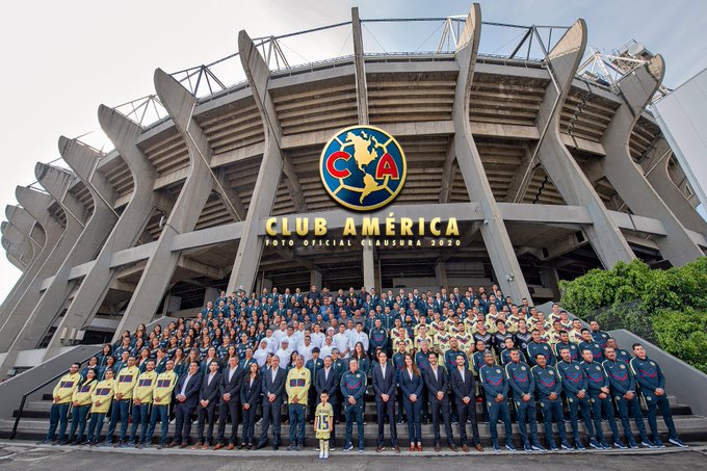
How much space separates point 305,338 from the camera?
6.89 meters

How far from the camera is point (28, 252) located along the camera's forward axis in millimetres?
30453

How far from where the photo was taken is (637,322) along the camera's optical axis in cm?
762

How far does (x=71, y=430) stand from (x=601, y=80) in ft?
99.5

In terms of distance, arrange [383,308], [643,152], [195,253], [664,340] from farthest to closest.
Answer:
1. [643,152]
2. [195,253]
3. [383,308]
4. [664,340]

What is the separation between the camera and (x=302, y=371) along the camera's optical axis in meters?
5.63

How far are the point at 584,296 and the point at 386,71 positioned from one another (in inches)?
542

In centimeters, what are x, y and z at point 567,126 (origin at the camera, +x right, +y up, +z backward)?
(1350, 690, -1808)

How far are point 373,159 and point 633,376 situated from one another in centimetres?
1242

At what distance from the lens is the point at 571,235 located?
57.2 feet

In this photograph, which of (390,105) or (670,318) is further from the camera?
(390,105)

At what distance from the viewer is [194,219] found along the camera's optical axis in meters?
17.3

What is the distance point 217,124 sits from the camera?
59.5 ft

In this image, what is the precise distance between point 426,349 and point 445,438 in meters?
1.52

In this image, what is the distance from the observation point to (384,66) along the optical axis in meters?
15.6

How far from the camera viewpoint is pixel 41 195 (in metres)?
26.7

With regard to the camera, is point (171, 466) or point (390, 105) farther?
point (390, 105)

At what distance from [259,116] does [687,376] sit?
19879 mm

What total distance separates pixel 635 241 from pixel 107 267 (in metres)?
31.0

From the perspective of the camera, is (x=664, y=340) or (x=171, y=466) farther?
(x=664, y=340)

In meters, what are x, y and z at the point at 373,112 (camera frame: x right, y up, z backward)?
(1.18, 7.16, -16.69)

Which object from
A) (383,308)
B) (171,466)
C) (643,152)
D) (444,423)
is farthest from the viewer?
(643,152)

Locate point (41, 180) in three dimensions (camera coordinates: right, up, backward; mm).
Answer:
(-25836, 4557, -23656)
